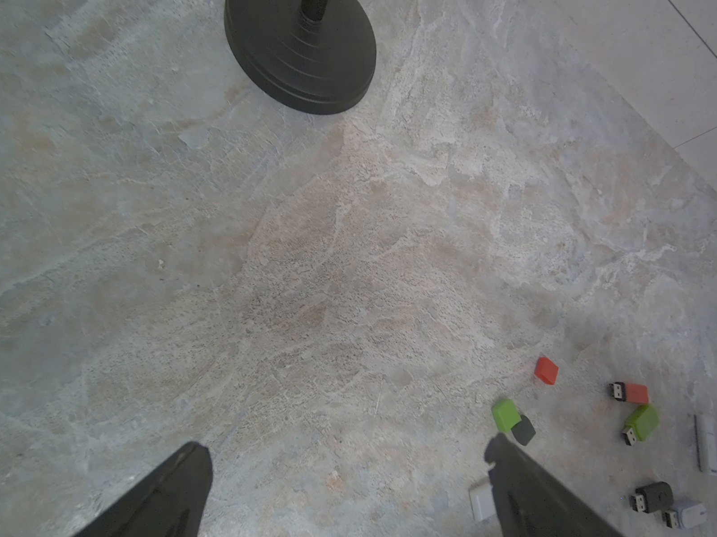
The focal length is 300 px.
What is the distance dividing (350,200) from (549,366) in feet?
0.692

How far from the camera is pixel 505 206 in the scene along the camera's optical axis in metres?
0.282

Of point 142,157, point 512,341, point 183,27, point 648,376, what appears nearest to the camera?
point 142,157

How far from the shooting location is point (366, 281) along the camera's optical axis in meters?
0.211

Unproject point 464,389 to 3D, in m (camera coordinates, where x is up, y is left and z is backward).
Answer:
(-0.086, -0.079, -0.224)

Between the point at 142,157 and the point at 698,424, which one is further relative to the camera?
the point at 698,424

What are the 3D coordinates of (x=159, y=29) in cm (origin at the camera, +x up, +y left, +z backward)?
(14.1, 12.6, -19.2)

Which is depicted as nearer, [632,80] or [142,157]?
[142,157]

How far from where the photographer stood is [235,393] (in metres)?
0.164

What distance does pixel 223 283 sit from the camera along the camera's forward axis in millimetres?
174

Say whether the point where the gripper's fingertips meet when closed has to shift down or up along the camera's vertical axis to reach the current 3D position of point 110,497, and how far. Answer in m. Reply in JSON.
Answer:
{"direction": "down", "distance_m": 0.047}

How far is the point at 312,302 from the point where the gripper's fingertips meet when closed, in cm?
10.8

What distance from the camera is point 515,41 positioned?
1.099 ft

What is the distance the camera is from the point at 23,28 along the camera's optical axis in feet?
0.535

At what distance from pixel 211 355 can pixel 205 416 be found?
30 mm

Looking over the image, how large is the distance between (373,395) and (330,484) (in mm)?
54

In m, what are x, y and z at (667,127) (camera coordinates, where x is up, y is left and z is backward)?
(0.183, -0.429, -0.437)

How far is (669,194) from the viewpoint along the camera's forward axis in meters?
0.405

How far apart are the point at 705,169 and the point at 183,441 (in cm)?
70.8

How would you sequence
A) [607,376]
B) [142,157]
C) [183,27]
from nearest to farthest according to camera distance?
[142,157] → [183,27] → [607,376]

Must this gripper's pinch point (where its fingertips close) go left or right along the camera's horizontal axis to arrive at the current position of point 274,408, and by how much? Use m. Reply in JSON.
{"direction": "left", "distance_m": 0.046}

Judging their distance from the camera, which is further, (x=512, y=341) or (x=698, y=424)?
(x=698, y=424)

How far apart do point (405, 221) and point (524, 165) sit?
0.157m

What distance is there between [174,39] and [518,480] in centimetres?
27.3

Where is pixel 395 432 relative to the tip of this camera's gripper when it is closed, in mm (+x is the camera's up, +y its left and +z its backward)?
(-48, -27, -103)

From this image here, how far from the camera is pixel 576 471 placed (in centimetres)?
25.0

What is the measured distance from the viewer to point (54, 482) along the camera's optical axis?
0.128 meters
